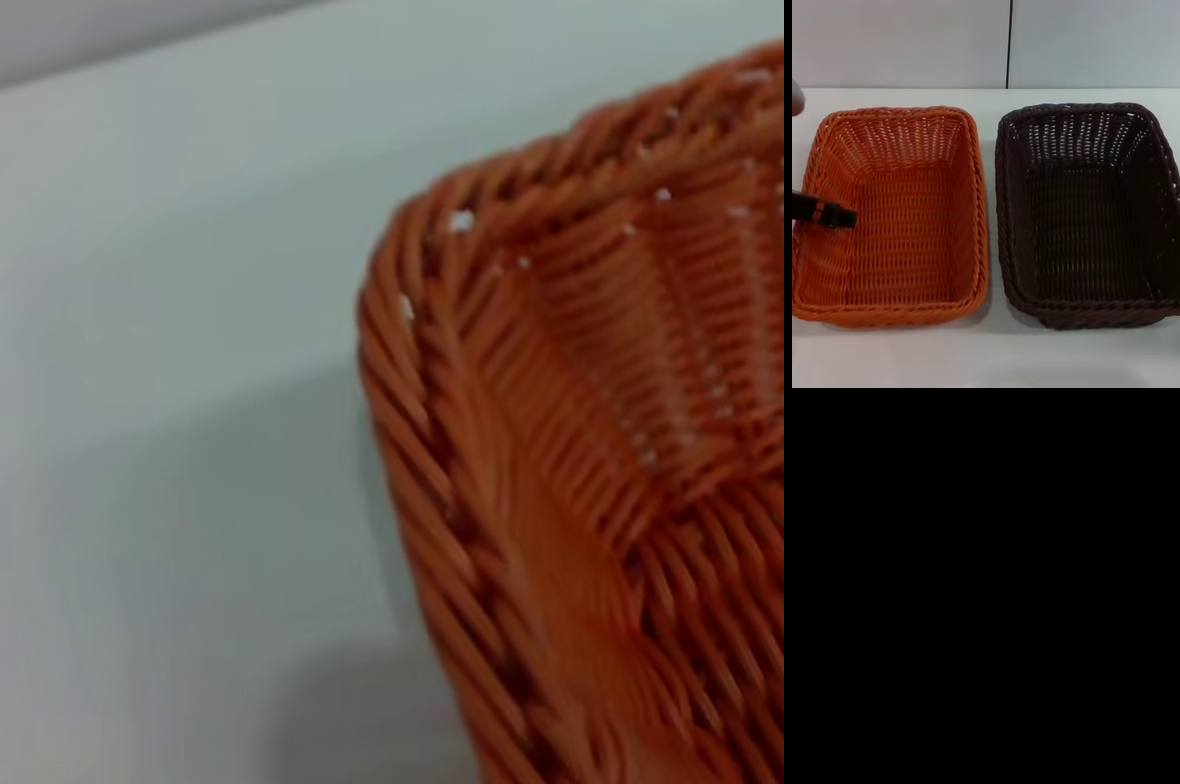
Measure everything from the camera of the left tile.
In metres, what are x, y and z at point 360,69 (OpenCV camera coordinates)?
(-0.011, -0.110, 0.461)

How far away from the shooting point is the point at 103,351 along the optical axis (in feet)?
1.35

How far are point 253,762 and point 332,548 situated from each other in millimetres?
62

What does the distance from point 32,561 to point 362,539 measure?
3.64 inches

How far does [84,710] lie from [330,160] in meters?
0.19

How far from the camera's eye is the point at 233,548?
0.38m

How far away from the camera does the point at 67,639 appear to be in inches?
14.56

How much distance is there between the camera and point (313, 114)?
0.45m

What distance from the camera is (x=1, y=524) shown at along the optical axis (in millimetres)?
387

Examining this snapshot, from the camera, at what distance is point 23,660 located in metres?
0.37

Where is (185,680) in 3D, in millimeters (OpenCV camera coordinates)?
(-55, 77, 362)

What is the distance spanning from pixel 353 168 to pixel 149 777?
0.20 m

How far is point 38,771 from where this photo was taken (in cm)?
35.2

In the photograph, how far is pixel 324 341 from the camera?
1.342 ft

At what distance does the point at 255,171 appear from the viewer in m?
0.44

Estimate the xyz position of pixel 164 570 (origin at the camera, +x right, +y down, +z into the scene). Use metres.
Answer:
(-0.063, 0.050, 0.376)
